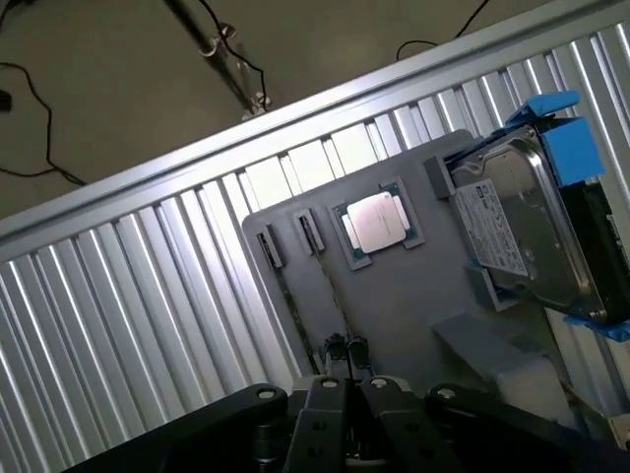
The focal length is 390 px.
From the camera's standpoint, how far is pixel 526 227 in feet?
0.671

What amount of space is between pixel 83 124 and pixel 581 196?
1.362m

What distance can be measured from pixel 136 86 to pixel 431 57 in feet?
3.673

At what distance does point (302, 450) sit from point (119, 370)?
0.328 m

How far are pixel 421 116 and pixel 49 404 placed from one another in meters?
0.418

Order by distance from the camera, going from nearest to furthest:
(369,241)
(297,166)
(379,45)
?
1. (369,241)
2. (297,166)
3. (379,45)

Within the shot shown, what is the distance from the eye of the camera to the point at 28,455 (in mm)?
348

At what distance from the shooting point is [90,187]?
0.339 meters

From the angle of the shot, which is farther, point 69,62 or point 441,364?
point 69,62

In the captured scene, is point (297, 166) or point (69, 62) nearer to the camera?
point (297, 166)

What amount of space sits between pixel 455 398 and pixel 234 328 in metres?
0.266

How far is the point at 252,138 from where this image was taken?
336 millimetres

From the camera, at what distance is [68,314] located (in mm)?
345

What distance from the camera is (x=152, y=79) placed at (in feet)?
3.871

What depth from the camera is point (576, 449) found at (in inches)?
2.98

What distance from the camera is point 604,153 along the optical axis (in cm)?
32.6

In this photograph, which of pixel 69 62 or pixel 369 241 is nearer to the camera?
pixel 369 241

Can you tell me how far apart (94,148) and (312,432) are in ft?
4.402

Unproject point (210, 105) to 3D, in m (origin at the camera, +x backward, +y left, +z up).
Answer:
(-1.172, 0.316, 0.410)

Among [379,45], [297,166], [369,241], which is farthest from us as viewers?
[379,45]

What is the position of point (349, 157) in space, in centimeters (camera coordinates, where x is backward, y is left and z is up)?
(-33.1, -3.1, 7.2)

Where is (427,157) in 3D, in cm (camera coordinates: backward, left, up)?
(-32.1, -9.4, 7.0)

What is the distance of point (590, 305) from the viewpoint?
181 millimetres
